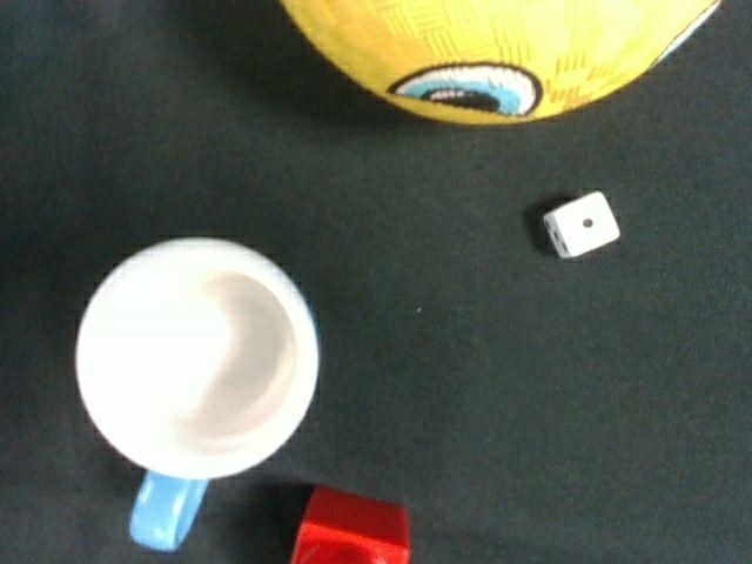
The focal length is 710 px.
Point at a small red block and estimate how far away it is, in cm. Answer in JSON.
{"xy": [353, 531], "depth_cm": 20.3}
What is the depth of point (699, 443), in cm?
23.6
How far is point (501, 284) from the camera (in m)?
0.236
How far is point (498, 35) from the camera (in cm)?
14.0
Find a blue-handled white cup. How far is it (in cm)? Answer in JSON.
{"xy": [196, 358], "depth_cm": 22.6}
